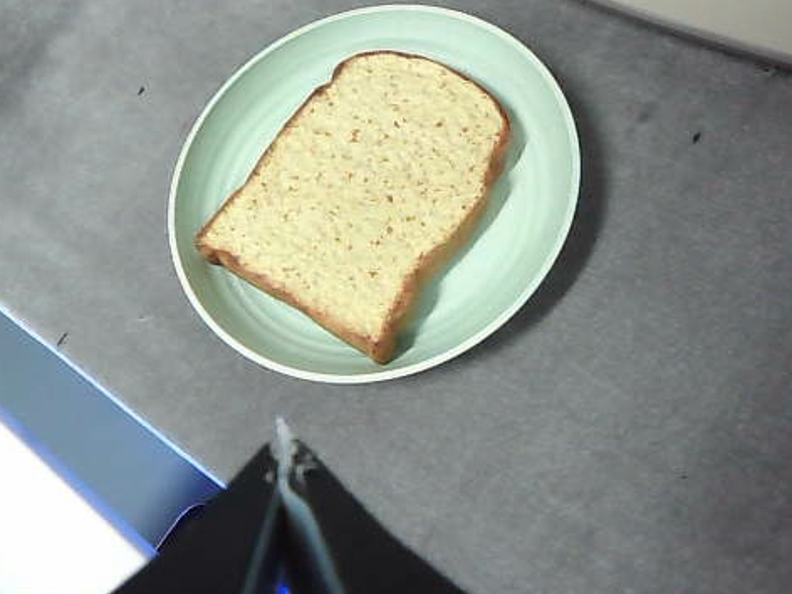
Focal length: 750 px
breadth of the plate = 194 mm.
the plate observed depth = 346 mm.
the bread camera depth = 357 mm.
Distance (the plate at (x=497, y=272), the bread at (x=363, y=197)) = 71 mm.
